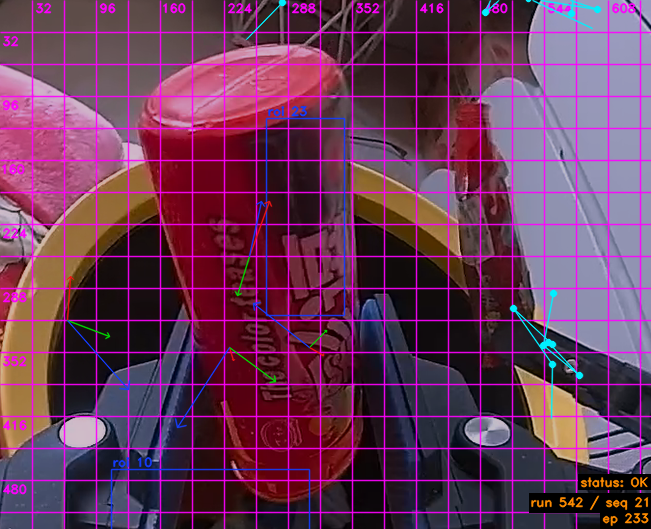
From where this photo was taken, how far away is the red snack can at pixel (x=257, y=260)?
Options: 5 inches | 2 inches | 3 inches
3 inches
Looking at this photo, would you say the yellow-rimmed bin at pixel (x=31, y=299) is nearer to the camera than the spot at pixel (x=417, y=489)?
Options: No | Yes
No
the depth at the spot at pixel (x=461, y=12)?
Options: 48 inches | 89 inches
48 inches
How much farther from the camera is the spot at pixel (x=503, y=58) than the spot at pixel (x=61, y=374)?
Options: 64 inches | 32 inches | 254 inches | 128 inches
32 inches
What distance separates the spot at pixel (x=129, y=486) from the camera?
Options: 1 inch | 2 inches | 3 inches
3 inches
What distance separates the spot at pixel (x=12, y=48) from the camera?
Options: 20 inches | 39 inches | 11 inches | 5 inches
39 inches
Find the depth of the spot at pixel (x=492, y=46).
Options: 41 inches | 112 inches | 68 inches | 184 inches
41 inches
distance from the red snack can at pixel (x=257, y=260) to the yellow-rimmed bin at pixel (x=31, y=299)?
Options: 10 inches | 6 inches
6 inches
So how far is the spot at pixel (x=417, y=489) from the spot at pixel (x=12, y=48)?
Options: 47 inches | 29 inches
47 inches
